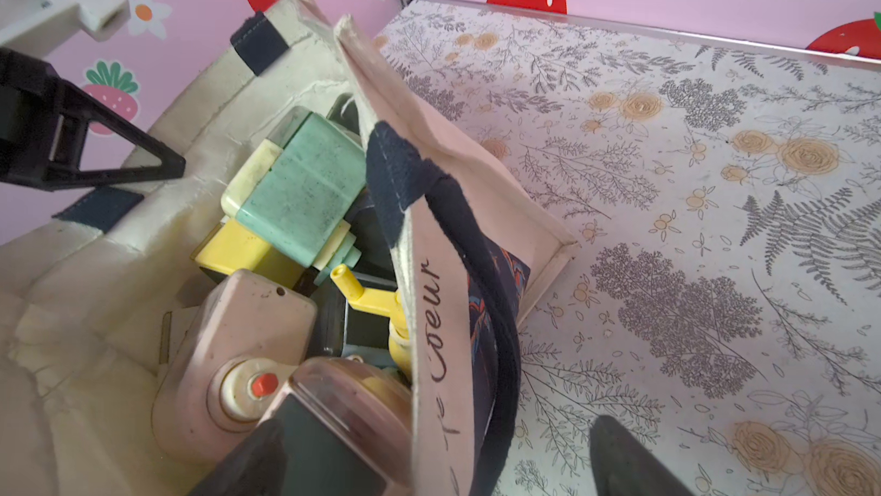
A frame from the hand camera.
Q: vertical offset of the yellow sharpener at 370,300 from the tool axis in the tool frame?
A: Down 4 cm.
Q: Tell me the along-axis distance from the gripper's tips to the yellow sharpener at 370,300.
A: About 11 cm.
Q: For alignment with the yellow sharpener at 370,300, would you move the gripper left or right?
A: Left.
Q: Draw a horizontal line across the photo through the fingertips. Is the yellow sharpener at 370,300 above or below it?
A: Above.
